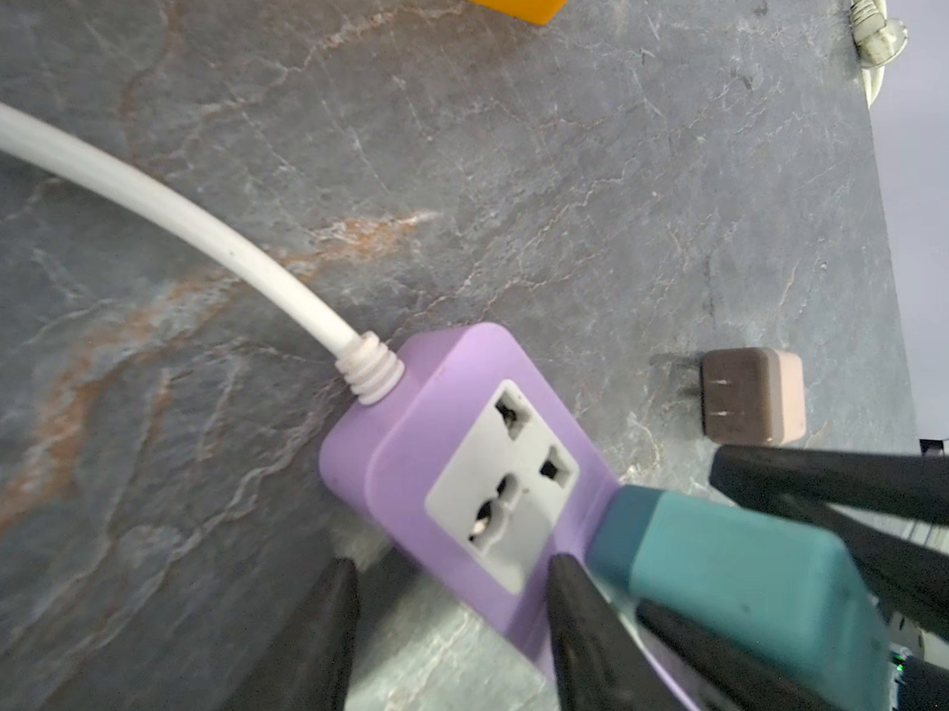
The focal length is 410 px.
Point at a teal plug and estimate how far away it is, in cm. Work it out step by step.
Pixel: (760, 576)
Edge pixels: (732, 641), (789, 521)
Apparent size = √((789 − 732)² + (641 − 521)²) = 133 px
Real size ≈ 2.4 cm
Distance = focal length × real size / apparent size = 410 × 2.4 / 133 = 7.4 cm
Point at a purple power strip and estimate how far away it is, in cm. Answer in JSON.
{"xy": [390, 445], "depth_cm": 8.0}
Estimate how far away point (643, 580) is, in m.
0.089
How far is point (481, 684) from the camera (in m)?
0.122
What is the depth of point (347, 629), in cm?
8.5
